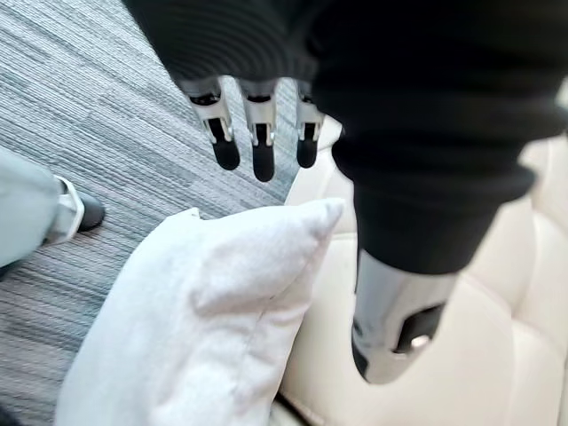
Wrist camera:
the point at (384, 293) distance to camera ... 7 centimeters
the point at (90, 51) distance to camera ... 50 centimeters
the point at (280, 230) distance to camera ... 26 centimeters
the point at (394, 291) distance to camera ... 6 centimeters
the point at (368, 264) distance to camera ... 7 centimeters
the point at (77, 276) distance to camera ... 45 centimeters
